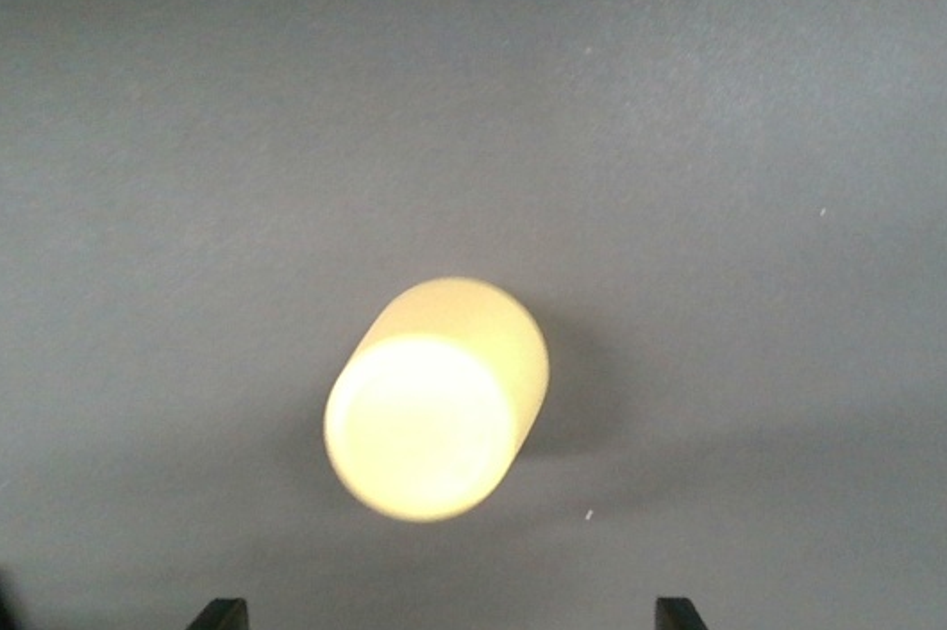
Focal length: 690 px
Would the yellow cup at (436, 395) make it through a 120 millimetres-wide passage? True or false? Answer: True.
